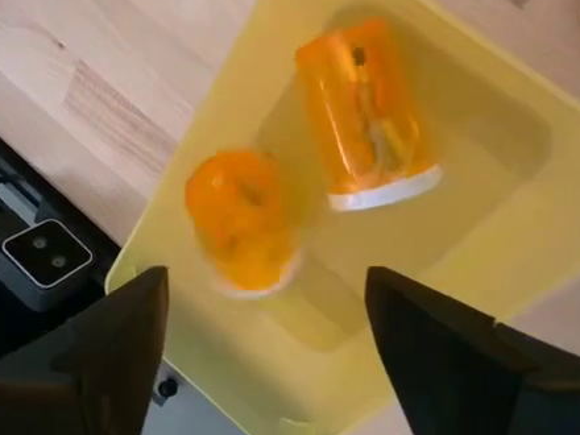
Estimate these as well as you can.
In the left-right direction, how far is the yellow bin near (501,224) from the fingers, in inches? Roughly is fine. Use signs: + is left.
-4

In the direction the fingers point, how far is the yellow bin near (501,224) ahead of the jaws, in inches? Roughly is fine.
3

